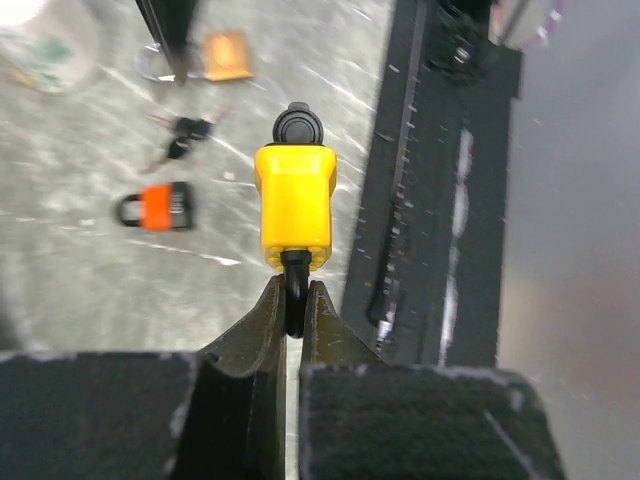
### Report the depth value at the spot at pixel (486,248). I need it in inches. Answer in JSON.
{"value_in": 15.7}

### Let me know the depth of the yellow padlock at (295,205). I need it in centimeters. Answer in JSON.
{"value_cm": 12.6}

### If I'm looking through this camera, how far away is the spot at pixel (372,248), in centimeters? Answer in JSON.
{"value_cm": 39.7}

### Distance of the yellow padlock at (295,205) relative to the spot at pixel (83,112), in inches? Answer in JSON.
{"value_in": 14.9}

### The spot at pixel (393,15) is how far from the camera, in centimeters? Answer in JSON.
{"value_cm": 45.8}

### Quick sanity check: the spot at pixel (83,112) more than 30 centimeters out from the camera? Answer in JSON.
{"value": true}

